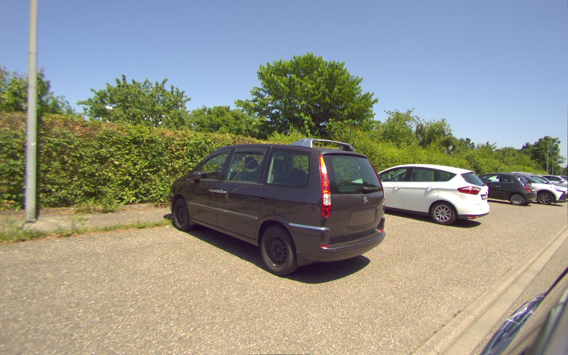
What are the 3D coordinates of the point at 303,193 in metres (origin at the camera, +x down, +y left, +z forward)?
(0.22, -0.28, 3.64)

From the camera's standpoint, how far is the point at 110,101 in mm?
16301

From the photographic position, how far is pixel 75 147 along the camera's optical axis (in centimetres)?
654

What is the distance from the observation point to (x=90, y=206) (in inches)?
263

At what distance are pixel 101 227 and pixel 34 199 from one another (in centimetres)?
196

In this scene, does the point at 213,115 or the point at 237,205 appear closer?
the point at 237,205

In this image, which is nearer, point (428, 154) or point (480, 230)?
point (480, 230)

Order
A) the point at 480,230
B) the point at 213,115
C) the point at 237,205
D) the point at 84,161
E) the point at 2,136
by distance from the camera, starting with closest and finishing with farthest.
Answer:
1. the point at 237,205
2. the point at 2,136
3. the point at 84,161
4. the point at 480,230
5. the point at 213,115

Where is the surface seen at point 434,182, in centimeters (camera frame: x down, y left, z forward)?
(25, -477, 906)

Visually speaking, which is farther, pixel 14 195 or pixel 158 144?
pixel 158 144

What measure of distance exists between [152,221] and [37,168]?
276 cm

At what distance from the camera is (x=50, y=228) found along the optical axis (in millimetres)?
5250

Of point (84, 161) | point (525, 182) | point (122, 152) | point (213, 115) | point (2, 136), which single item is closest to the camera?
point (2, 136)

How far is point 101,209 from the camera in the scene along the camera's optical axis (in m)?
6.76

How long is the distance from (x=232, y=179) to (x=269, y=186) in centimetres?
97

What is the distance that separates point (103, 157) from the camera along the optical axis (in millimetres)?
6904

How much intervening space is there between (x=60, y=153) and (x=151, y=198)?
7.25ft

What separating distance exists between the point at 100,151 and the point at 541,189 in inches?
808

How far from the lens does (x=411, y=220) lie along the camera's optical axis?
27.4 feet

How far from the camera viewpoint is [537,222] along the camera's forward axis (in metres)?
9.09

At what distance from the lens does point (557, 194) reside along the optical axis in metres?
15.6

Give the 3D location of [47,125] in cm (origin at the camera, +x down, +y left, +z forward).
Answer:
(-105, 521, 658)

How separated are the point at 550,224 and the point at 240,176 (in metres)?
9.65
